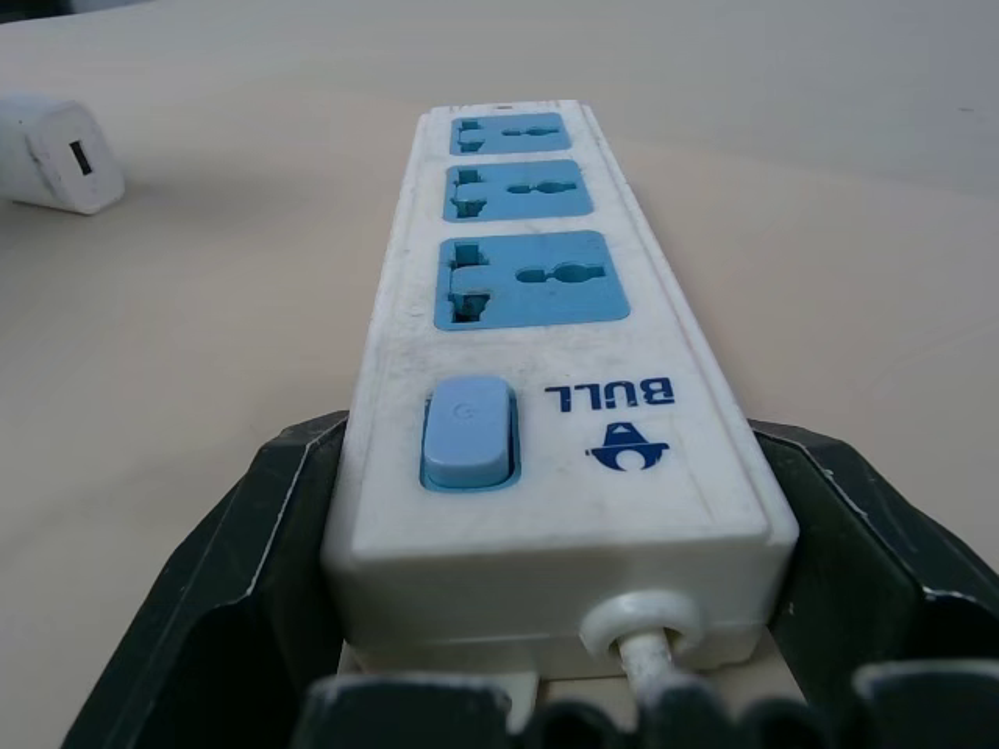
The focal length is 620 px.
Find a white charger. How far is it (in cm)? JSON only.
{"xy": [56, 163], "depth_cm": 21.3}
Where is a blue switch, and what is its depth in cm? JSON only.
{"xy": [470, 414], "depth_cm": 7.9}
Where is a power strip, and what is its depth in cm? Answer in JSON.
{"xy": [556, 487], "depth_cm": 7.4}
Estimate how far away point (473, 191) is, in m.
0.15
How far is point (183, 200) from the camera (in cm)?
23.5
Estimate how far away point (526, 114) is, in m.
0.19
